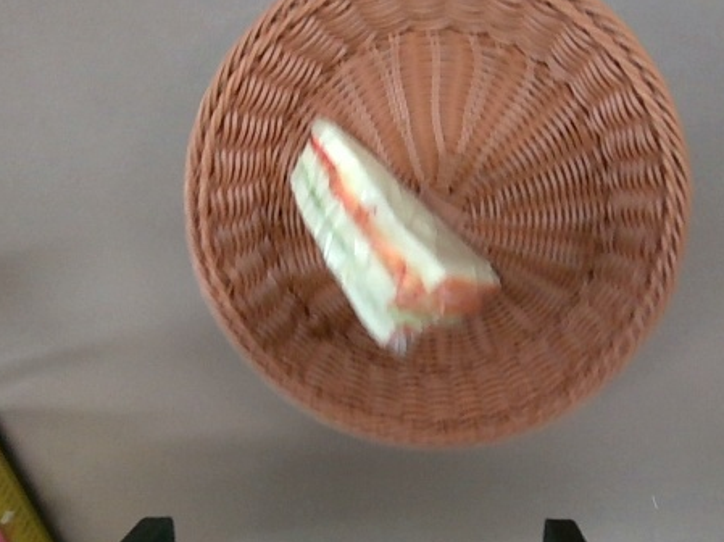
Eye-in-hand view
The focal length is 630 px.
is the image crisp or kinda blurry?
Slightly blurry.

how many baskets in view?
Just one.

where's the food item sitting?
It's inside the round woven basket.

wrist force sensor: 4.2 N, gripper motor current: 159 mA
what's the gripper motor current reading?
159 mA

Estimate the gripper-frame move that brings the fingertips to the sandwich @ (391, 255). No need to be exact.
right: 0 inches; up: 2 inches; forward: 6 inches

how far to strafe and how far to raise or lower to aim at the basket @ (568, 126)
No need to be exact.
right: 4 inches; up: 5 inches

